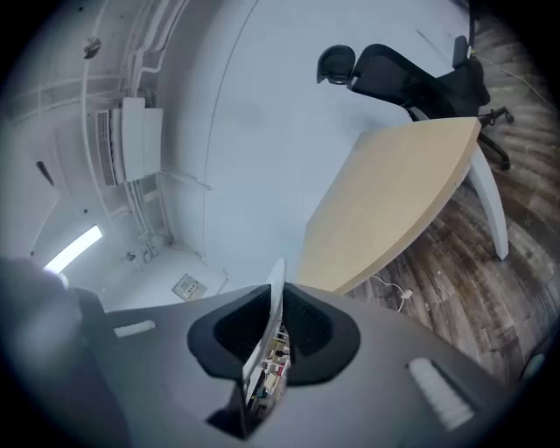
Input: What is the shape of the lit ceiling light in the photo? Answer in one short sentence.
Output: It is a long, narrow rectangle.
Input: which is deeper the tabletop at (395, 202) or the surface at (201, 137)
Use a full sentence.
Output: For the tabletop at (395, 202) versus the surface at (201, 137), the deeper object is the surface at (201, 137).
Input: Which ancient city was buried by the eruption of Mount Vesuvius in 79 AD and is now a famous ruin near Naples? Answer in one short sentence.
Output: The city was Pompeii.
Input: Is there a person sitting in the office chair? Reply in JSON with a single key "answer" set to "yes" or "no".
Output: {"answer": "no"}
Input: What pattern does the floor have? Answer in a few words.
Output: Wood-grain planks
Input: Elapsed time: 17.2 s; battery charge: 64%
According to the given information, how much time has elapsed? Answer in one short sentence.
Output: The elapsed time is 17.2 s.
